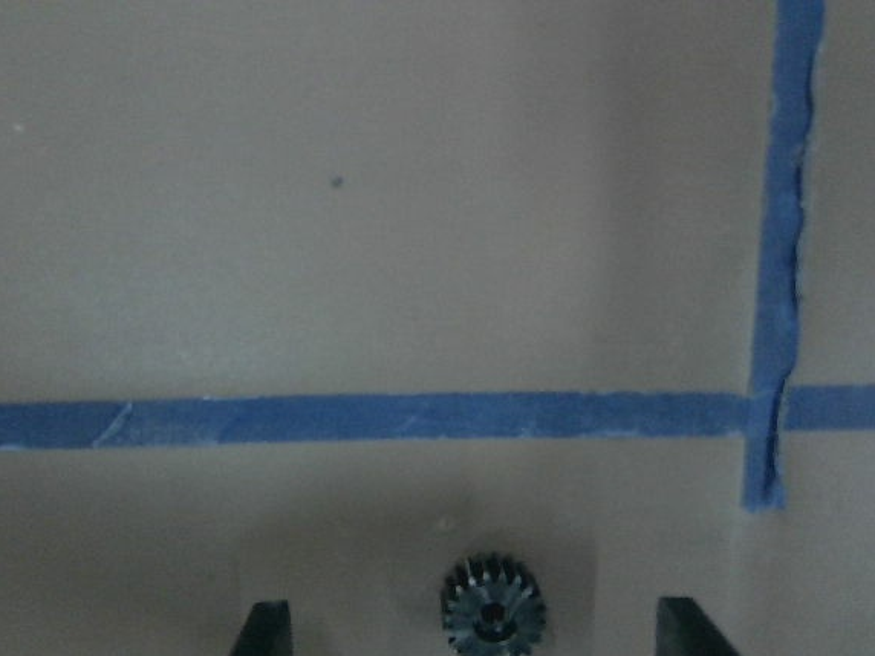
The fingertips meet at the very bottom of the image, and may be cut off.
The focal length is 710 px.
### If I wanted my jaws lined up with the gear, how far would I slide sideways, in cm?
0.5 centimeters right.

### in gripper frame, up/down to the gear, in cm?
0.6 centimeters up.

